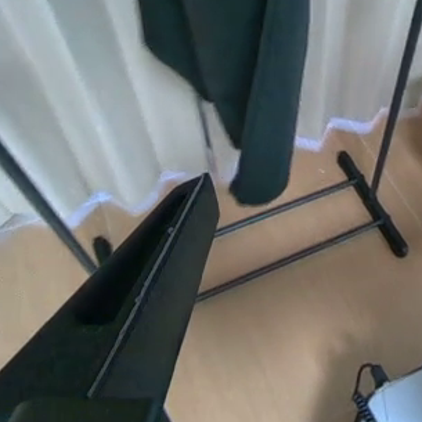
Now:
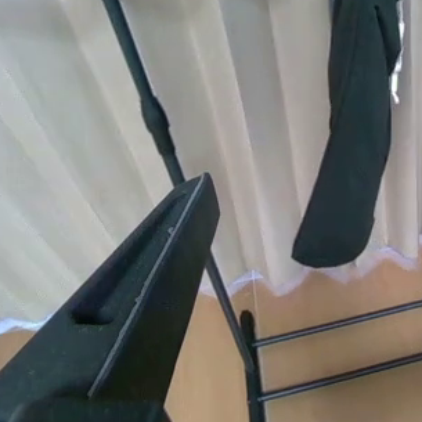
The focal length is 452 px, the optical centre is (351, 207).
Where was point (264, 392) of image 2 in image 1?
hidden
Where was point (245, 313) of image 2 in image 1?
[99, 240]
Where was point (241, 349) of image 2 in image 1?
hidden
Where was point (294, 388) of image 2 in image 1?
hidden
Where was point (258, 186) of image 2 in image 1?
[85, 95]
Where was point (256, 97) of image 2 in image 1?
out of view
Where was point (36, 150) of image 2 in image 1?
out of view
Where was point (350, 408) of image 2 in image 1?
[230, 318]
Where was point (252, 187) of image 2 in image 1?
[78, 97]
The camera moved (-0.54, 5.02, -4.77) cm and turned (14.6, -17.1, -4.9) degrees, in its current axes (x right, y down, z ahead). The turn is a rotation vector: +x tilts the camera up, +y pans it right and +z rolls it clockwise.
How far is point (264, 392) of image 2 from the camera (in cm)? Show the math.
Match in image 1: hidden, so can't triangulate
Depth ≈ 122.9 cm
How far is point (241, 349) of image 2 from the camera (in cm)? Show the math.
Match in image 1: hidden, so can't triangulate
Depth ≈ 123.6 cm
